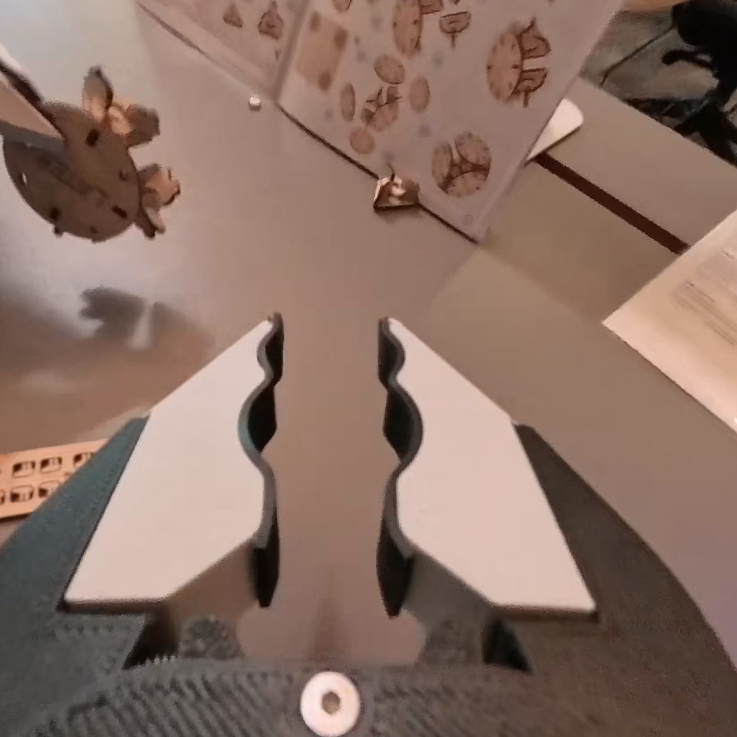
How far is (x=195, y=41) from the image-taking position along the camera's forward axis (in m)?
0.374

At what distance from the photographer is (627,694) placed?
0.057 m

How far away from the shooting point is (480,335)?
0.901 feet

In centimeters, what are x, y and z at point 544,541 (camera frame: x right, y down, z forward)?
(2.5, 2.5, 7.3)

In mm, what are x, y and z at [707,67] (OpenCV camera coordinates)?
(1161, -1039, 1779)

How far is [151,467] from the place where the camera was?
80 mm

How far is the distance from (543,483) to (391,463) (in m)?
0.139

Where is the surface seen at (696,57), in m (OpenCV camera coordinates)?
(1.143, -1.094, 1.808)

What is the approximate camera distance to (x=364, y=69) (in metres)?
0.309

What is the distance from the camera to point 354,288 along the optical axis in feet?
0.893

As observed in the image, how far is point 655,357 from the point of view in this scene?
296mm

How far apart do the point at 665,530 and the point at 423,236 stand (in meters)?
0.201

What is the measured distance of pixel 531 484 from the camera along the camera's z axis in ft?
0.270

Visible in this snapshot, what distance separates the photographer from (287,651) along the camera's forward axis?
16.9 cm

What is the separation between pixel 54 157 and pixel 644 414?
11.79 inches
